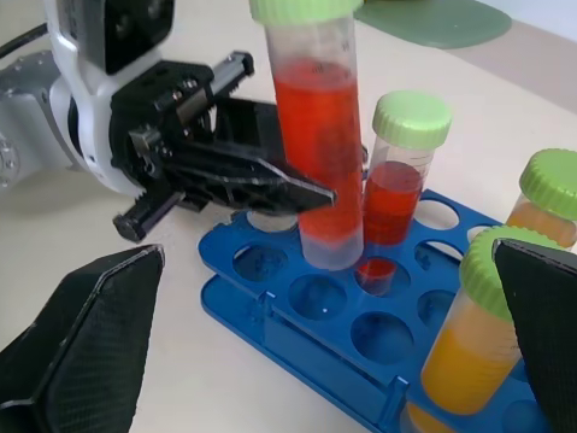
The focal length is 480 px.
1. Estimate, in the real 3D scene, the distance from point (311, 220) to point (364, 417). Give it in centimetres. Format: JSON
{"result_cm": 9.6}
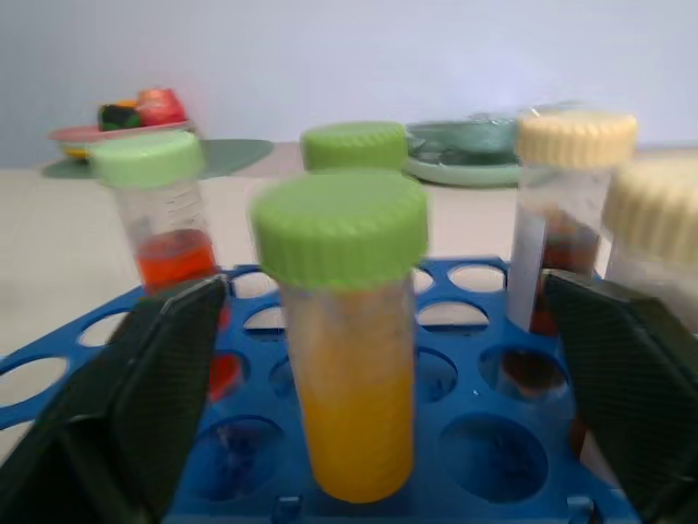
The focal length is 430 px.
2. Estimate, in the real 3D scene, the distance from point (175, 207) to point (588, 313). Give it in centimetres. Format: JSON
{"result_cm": 12.9}
